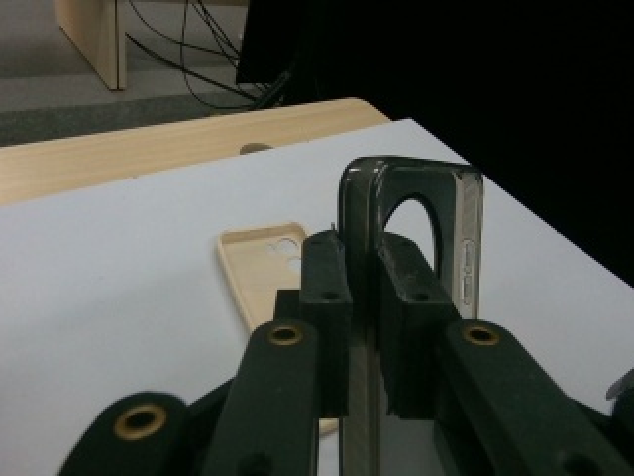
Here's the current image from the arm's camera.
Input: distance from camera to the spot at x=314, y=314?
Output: The camera is 7.9 cm from the spot at x=314, y=314.
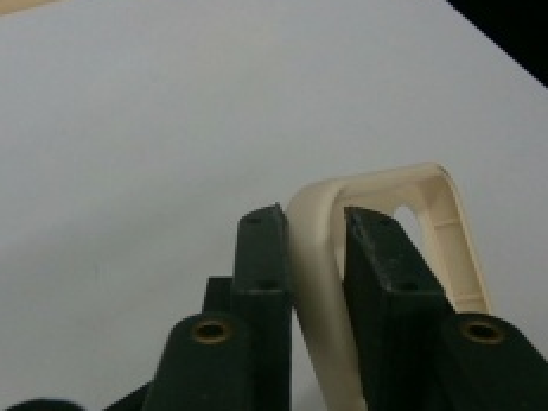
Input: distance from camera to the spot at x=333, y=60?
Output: The camera is 36.2 cm from the spot at x=333, y=60.
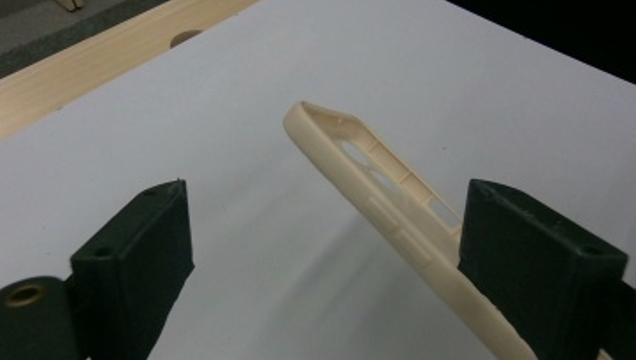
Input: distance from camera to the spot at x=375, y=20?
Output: The camera is 41.8 cm from the spot at x=375, y=20.
